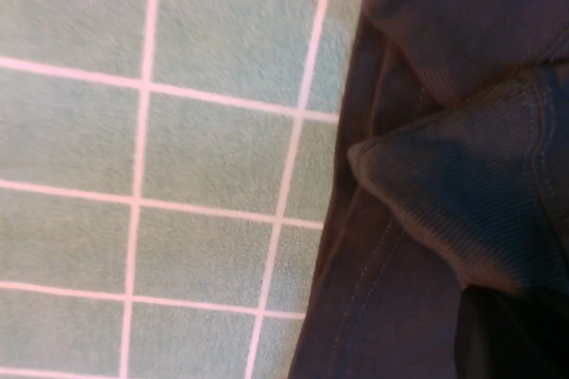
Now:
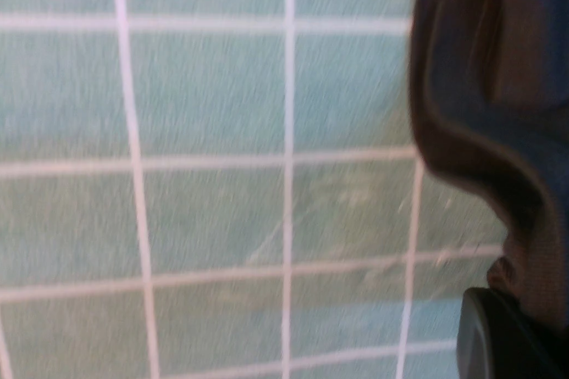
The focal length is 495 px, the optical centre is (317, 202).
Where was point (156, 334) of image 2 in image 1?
out of view
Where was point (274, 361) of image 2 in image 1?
out of view
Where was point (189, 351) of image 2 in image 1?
out of view
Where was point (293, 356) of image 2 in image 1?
out of view
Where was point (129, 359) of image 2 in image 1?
out of view
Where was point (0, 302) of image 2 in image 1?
out of view
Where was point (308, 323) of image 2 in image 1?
out of view
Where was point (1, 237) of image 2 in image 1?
out of view
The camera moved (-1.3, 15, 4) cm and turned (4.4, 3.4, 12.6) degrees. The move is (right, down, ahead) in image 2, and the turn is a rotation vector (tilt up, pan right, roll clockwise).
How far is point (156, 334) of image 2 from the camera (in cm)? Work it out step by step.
In image 1: out of view, so can't triangulate
Depth by eye: about 18.0 cm
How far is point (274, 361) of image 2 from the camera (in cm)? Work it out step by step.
In image 1: out of view, so can't triangulate
Depth by eye: about 19.5 cm
